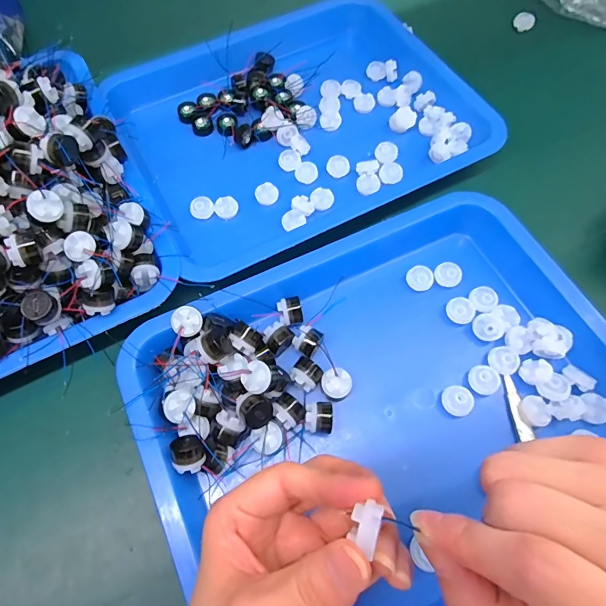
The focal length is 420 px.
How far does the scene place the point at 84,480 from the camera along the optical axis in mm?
286

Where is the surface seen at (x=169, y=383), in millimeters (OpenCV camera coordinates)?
(-96, 56, 293)

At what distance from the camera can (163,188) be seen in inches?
15.14

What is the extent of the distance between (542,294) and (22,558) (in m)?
0.412

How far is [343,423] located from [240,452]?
3.02 inches

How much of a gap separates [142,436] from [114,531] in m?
0.069

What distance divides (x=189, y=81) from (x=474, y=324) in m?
0.353

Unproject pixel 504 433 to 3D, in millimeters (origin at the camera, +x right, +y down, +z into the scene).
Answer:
(138, 90, 305)

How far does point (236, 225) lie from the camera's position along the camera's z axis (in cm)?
37.3

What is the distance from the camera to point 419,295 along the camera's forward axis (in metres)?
0.349

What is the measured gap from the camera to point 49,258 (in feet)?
0.923

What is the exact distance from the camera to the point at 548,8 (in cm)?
49.9

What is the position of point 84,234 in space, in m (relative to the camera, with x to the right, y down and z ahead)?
(-0.156, -0.050, 0.287)

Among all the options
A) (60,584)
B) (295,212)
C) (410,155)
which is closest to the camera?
(60,584)

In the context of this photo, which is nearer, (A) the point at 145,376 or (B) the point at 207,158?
(A) the point at 145,376

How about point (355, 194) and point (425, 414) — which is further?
point (355, 194)

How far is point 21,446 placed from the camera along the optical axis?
0.286m

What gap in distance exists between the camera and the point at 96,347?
0.297 metres

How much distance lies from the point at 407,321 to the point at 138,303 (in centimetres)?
20.9

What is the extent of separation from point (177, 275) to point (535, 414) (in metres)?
0.276

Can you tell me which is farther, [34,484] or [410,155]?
[410,155]

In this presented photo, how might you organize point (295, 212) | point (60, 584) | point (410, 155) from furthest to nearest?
point (410, 155) > point (295, 212) > point (60, 584)

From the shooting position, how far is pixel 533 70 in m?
0.491
